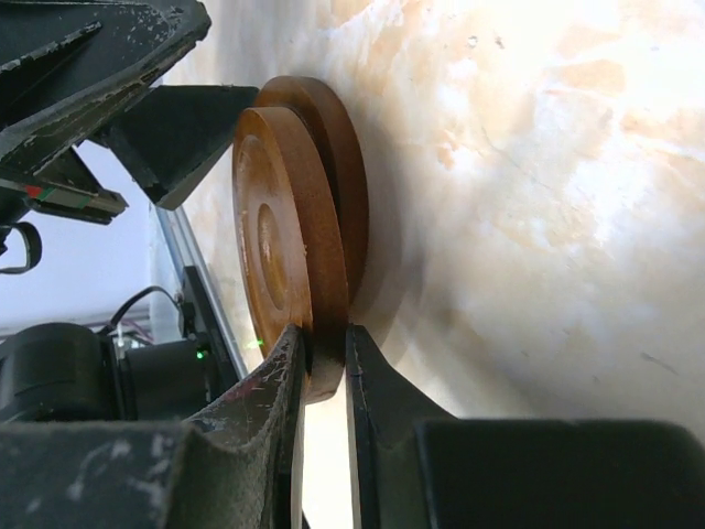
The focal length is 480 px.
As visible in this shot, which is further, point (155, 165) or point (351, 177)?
point (155, 165)

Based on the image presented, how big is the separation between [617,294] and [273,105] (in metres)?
0.151

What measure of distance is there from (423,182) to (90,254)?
0.589 meters

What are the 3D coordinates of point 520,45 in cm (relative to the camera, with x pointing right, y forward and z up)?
(3.7, 10.6, 4.8)

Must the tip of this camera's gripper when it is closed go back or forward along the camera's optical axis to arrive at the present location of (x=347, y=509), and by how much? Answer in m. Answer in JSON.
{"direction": "forward", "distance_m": 0.061}

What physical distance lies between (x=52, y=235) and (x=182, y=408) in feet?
1.188

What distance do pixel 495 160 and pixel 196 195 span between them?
32.4 cm

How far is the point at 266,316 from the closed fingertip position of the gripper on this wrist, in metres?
0.063

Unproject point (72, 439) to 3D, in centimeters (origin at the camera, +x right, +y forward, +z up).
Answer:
(-1.9, 3.2, -1.2)

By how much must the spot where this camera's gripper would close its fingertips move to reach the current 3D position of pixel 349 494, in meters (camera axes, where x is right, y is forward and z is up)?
(0.005, 0.057, -0.079)

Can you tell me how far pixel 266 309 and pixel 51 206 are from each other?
9.3 centimetres

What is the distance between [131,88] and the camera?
0.156 metres

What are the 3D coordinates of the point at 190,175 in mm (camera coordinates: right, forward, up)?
(-82, 238, 45)

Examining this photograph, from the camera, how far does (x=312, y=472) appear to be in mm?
240

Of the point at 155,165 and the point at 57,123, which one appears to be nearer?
the point at 57,123

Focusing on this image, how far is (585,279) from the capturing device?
3.84 inches

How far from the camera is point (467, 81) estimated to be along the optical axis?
0.120 m

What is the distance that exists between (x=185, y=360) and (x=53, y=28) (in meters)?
0.239

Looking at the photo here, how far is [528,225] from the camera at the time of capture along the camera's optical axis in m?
0.109

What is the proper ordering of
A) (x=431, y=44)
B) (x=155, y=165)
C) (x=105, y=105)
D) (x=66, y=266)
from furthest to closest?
(x=66, y=266), (x=155, y=165), (x=105, y=105), (x=431, y=44)

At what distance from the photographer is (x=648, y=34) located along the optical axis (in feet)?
0.272

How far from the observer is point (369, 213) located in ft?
0.547

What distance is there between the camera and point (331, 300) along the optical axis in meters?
0.136

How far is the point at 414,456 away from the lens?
3.6cm

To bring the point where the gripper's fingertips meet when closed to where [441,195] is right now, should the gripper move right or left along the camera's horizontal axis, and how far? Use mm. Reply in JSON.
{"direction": "right", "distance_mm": 31}

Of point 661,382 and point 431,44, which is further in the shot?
point 431,44

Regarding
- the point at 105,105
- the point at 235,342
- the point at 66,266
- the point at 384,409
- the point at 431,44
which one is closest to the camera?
the point at 384,409
